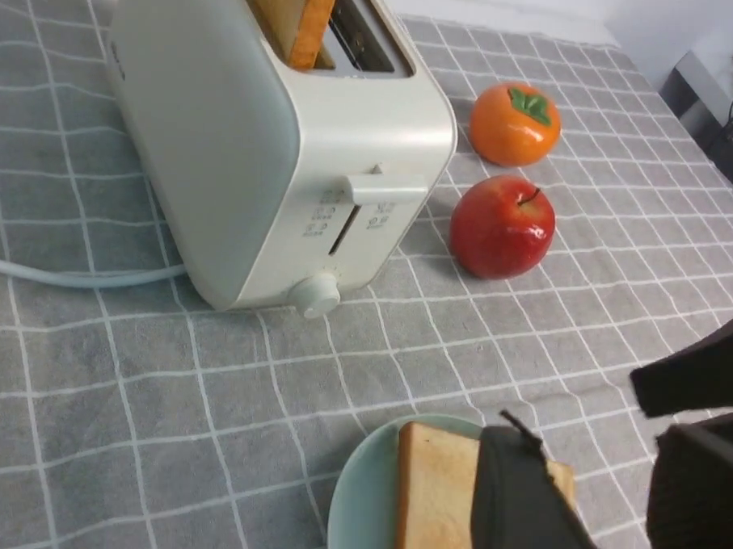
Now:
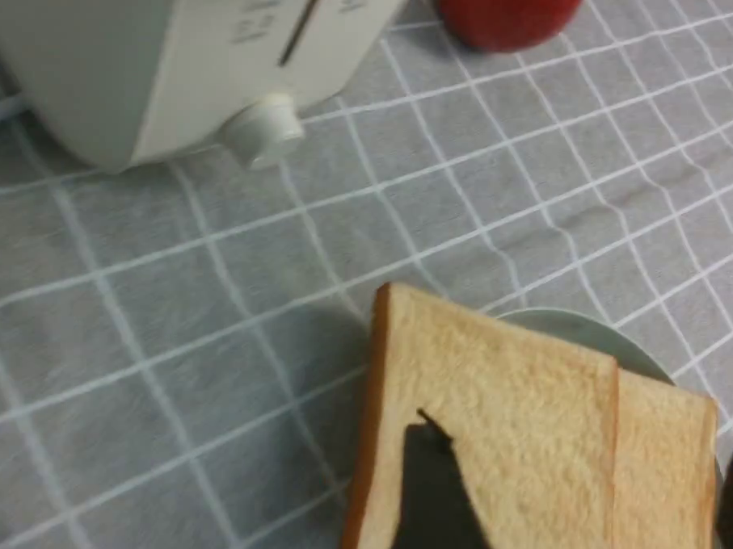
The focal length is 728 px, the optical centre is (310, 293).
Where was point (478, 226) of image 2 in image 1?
[462, 389]
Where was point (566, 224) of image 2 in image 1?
[533, 400]
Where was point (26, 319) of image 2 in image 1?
[151, 389]
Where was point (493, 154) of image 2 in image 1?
[480, 344]
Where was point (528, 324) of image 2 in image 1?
hidden
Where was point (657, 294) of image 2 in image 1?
[607, 464]
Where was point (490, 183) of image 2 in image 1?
[476, 362]
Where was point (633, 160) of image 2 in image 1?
[595, 365]
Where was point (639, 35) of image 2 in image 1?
[611, 282]
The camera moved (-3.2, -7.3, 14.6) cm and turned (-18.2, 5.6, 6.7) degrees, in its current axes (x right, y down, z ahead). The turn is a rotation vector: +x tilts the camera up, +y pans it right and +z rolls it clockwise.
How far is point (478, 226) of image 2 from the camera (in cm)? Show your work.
In image 1: (462, 389)
Lens distortion: small
Without the rotation = (462, 389) rotated by (18.2, -5.6, -6.7) degrees = (386, 142)
Parallax in x = 386 - 478 = -92 px
Pixels from centre = 386 - 310 = 76 px
Depth = (focal length * move right - pixels from centre * move ahead) / parallax = (728 * (-3.2) - 76 * 14.6) / (-92) = (-2329.6 - 1109.6) / (-92) = -3439.2 / (-92) = 37.4 cm
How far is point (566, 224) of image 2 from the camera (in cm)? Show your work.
In image 1: (533, 400)
Lens distortion: small
Without the rotation = (533, 400) rotated by (18.2, -5.6, -6.7) degrees = (456, 145)
Parallax in x = 456 - 566 = -110 px
Pixels from centre = 456 - 310 = 146 px
Depth = (focal length * move right - pixels from centre * move ahead) / parallax = (728 * (-3.2) - 146 * 14.6) / (-110) = (-2329.6 - 2131.6) / (-110) = -4461.2 / (-110) = 40.6 cm
